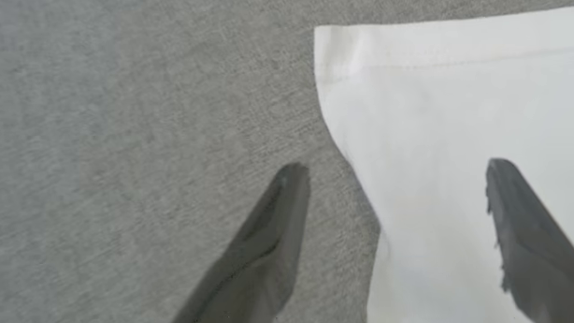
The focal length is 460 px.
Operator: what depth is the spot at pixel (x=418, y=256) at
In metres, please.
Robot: 0.133 metres.
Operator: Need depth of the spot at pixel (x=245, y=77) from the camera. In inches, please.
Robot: 6.1 inches.
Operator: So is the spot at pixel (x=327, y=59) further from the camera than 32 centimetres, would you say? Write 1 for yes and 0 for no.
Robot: 0
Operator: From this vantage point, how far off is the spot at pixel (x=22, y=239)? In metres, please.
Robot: 0.157 metres.
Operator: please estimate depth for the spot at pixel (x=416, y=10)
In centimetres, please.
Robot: 15.0 centimetres.
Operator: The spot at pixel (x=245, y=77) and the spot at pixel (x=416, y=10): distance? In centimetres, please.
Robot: 6.2 centimetres.
